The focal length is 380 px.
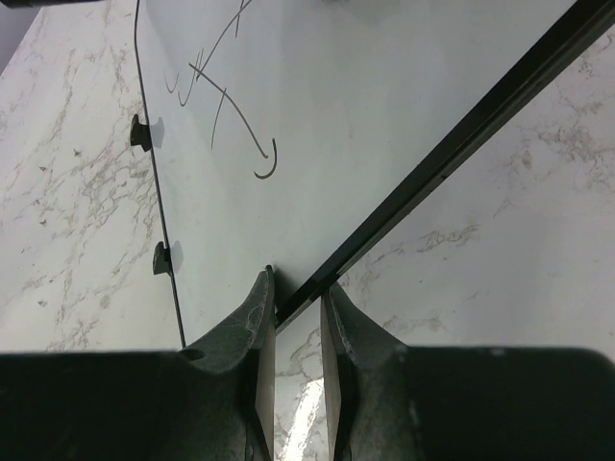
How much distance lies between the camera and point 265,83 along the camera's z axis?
16.4 centimetres

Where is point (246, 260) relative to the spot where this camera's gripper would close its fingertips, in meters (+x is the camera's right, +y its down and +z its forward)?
(-0.027, -0.007, 0.032)

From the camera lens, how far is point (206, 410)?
4.4 centimetres

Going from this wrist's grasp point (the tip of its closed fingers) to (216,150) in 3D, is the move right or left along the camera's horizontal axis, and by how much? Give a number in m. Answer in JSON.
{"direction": "left", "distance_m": 0.050}

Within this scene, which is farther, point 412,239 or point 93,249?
point 93,249

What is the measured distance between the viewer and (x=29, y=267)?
0.42m

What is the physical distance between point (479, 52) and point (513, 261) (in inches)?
7.11

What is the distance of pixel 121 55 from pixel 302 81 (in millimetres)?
476

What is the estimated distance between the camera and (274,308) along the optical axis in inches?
4.16

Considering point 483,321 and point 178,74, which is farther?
point 178,74

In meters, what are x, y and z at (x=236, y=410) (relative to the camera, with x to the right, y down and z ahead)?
(-0.010, 0.025, 0.052)

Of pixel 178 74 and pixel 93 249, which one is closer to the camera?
pixel 178 74

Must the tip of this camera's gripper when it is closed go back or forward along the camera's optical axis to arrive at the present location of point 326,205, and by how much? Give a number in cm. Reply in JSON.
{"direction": "back", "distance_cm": 2.8}

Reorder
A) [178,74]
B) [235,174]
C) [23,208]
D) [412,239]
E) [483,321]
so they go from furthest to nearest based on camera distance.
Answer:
[23,208]
[178,74]
[412,239]
[483,321]
[235,174]

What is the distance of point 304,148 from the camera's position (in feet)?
0.44

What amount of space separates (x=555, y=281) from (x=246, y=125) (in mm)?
190

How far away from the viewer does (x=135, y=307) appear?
33.6 centimetres

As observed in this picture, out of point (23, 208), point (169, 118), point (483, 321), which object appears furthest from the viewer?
point (23, 208)

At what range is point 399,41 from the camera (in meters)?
0.10

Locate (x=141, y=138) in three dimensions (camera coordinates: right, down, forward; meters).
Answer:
(-0.162, -0.092, 0.370)

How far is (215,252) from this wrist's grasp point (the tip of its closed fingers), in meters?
0.09

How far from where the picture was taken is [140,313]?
0.33 meters

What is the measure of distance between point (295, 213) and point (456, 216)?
147 mm

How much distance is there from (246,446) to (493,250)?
0.21m

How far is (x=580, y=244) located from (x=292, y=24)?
0.20 m

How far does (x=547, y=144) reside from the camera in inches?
9.31

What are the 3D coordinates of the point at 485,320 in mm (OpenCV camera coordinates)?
(105, 52, 218)
